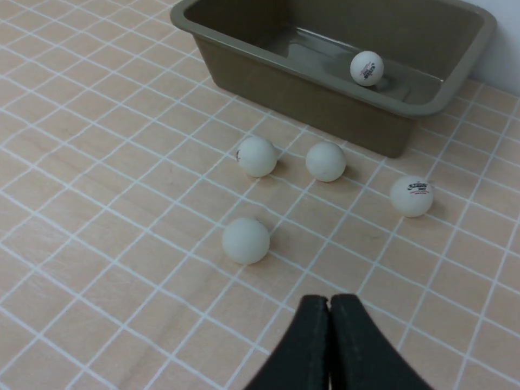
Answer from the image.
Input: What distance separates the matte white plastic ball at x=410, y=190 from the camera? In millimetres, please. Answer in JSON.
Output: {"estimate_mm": 445}
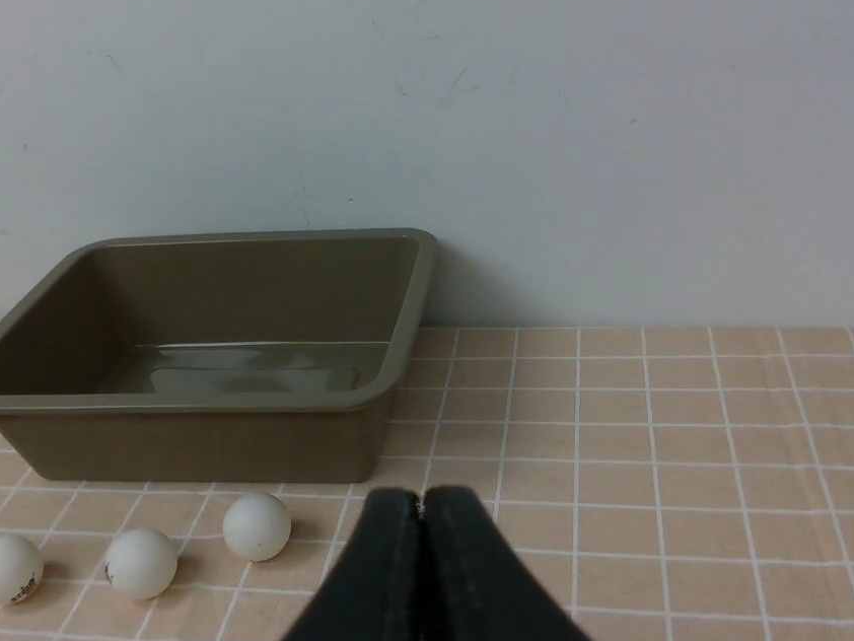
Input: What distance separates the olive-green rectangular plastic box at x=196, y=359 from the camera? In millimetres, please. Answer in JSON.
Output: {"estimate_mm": 754}
